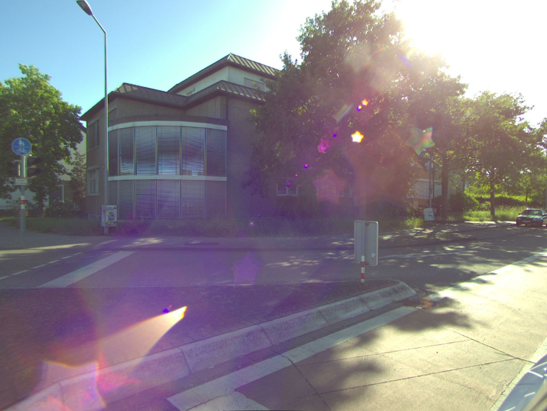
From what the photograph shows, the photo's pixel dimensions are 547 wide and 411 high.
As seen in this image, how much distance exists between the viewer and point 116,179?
22.1m

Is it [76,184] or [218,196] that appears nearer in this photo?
[218,196]

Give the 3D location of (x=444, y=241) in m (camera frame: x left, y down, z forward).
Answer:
(-7.43, 1.48, 14.94)

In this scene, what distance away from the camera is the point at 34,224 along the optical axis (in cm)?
1686

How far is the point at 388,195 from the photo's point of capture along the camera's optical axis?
22988mm

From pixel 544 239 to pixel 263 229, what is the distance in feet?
42.7

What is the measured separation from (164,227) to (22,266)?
22.5 ft

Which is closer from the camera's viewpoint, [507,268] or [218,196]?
[507,268]

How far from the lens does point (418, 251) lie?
11493 mm

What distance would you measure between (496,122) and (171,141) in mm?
21299

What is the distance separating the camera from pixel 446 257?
10.4 m

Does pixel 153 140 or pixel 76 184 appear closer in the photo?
pixel 153 140

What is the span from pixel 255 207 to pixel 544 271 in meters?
18.5

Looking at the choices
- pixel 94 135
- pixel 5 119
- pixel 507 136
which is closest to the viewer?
pixel 5 119

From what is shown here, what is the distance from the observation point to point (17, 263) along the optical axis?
801 centimetres

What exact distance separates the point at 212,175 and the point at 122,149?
7.00 metres

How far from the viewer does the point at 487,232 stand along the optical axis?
19.3 metres

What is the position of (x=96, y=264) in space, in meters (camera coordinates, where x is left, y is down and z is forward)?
(4.24, 1.35, 8.07)

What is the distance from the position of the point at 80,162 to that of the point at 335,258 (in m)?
34.9

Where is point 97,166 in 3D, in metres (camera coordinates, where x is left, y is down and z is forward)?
(14.51, -3.04, 27.60)

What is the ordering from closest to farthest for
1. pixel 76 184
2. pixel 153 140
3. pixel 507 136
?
pixel 153 140, pixel 507 136, pixel 76 184

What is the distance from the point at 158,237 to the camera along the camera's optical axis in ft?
42.9

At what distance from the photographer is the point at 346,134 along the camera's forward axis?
15853 mm
